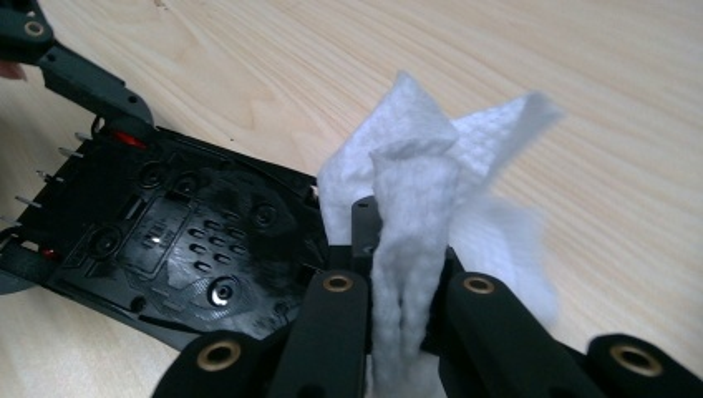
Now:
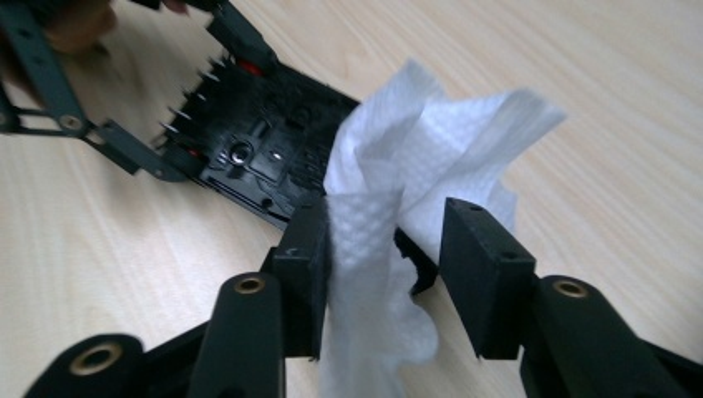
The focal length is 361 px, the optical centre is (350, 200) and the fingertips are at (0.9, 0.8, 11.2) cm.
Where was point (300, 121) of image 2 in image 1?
[184, 192]
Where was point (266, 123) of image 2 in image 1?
[140, 200]
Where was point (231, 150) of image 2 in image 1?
[93, 240]
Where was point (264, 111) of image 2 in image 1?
[139, 187]
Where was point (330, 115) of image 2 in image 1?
[222, 179]
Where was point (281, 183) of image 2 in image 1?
[157, 274]
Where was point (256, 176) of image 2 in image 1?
[125, 270]
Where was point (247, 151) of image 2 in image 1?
[116, 239]
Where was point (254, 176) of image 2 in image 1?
[122, 270]
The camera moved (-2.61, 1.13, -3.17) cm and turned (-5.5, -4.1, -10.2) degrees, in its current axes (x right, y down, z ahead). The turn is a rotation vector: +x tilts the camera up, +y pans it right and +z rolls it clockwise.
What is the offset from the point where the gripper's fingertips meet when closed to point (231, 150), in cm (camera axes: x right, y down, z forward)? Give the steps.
In image 1: (93, 240)
Lens distortion: small
Without the rotation = (93, 240) rotated by (5.5, 4.1, 10.2) degrees = (130, 163)
Shift in x = 130 - 231 = -101 px
Pixels from centre = 130 - 350 = -220 px
Depth = (focal length · move right - pixels from centre · move ahead) / shift = (361 · (-2.61) - (-220) · (-3.17)) / (-101) = (-942.21 - 697.4) / (-101) = -1639.61 / (-101) = 16.2 cm
Right of the camera = (x - centre x) · depth / focal length = (231 - 350) · 16.2 / 361 = -5.3 cm
Down from the camera = (y - centre y) · depth / focal length = (150 - 200) · 16.2 / 361 = -2.2 cm
Offset = (right, down, depth) - fingertips = (-5.3, -2.2, 16.2) - (0.9, 0.8, 11.2) = (-6.2, -3.0, 5.0) cm
Would closing now pinch that exact spot? no
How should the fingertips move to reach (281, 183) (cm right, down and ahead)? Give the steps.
In image 1: (157, 274)
Lens distortion: small
Without the rotation = (157, 274) rotated by (5.5, 4.1, 10.2) degrees = (184, 205)
Shift in x = 184 - 281 = -97 px
Pixels from centre = 184 - 350 = -166 px
Depth = (focal length · move right - pixels from centre · move ahead) / shift = (361 · (-2.61) - (-166) · (-3.17)) / (-97) = (-942.21 - 526.22) / (-97) = -1468.43 / (-97) = 15.1 cm
Right of the camera = (x - centre x) · depth / focal length = (281 - 350) · 15.1 / 361 = -2.9 cm
Down from the camera = (y - centre y) · depth / focal length = (183 - 200) · 15.1 / 361 = -0.7 cm
Offset = (right, down, depth) - fingertips = (-2.9, -0.7, 15.1) - (0.9, 0.8, 11.2) = (-3.8, -1.5, 3.9) cm
Would closing now pinch that exact spot? no
